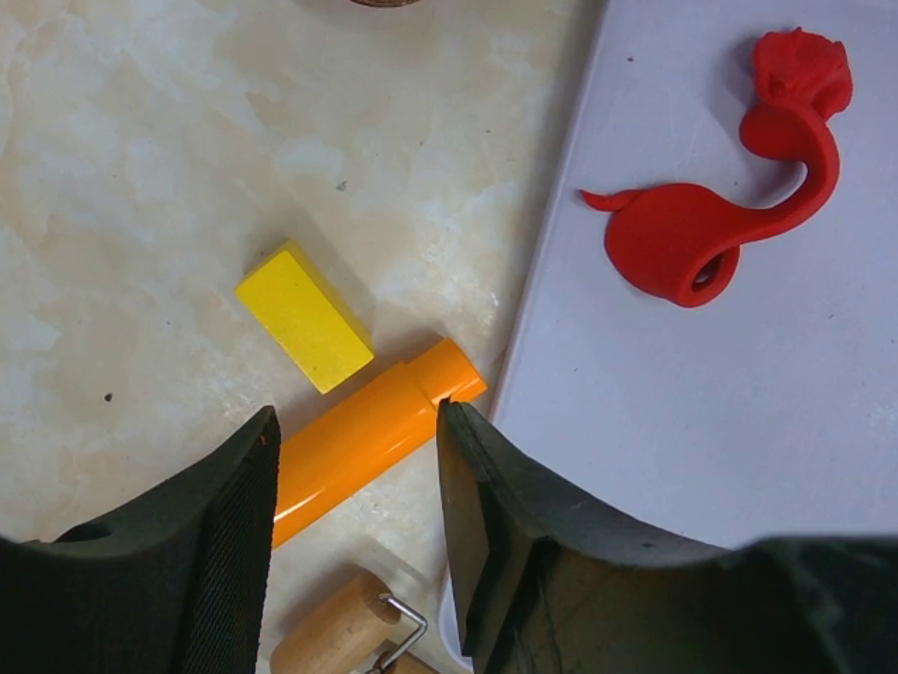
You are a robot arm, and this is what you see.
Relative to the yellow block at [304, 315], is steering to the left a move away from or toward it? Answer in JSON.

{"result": "toward"}

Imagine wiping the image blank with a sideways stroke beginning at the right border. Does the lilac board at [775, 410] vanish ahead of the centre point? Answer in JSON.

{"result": "yes"}

